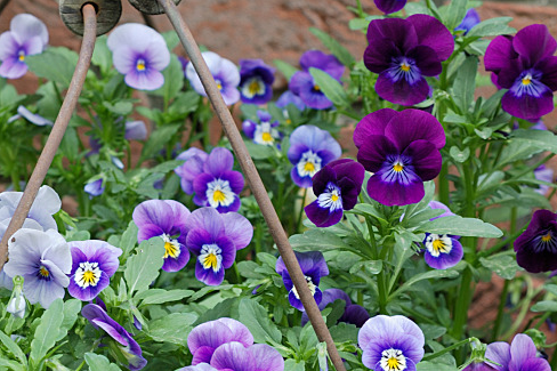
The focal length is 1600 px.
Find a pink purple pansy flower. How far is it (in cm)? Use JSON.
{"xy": [526, 71], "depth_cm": 80.6}
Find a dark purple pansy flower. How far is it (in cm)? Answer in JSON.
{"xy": [400, 153], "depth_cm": 75.4}
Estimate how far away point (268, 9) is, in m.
1.118
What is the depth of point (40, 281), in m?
0.738
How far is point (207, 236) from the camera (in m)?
0.793
